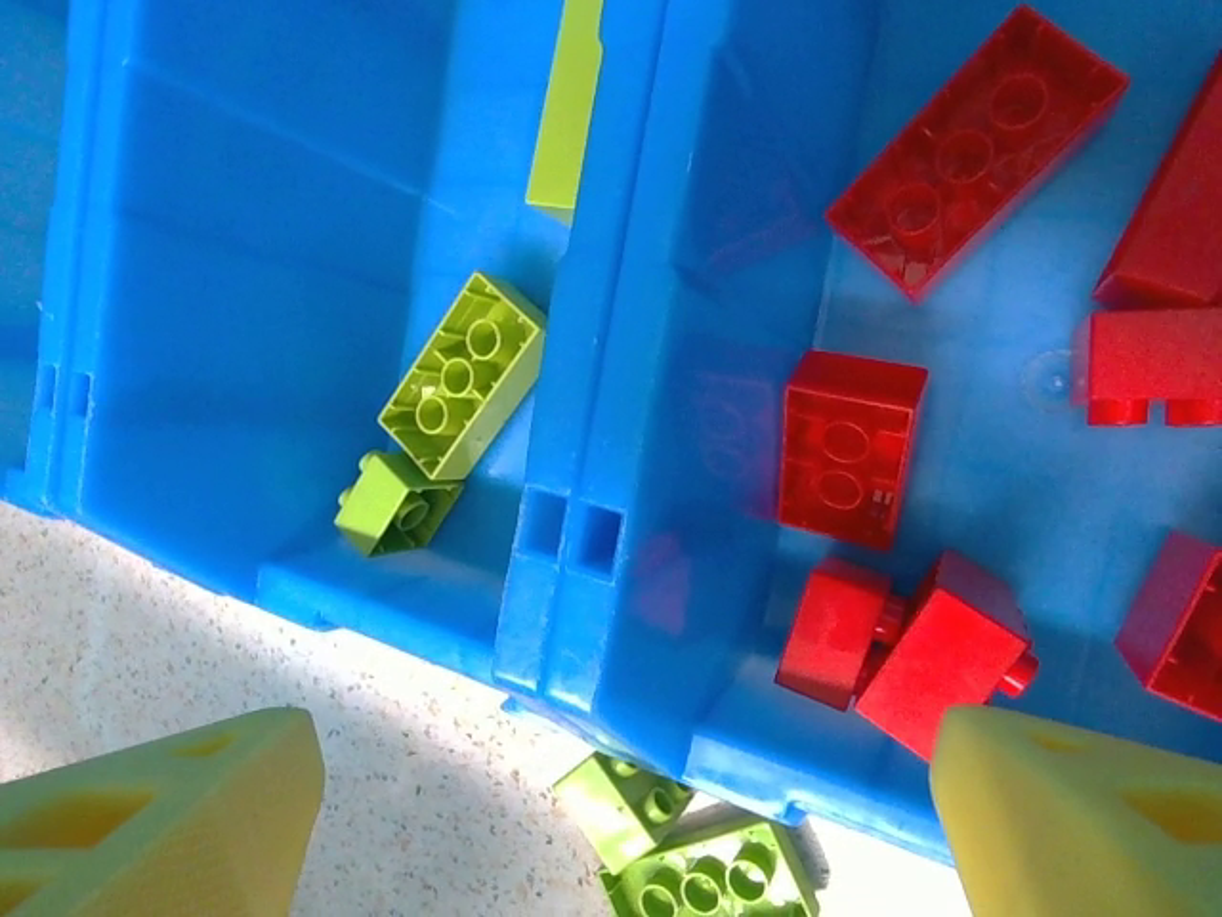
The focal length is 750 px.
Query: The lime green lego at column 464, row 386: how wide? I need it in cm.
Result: 3.7 centimetres
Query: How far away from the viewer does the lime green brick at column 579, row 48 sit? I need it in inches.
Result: 8.4 inches
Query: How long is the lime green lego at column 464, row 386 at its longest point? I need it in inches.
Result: 2.6 inches
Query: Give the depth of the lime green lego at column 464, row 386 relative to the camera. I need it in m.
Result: 0.256 metres
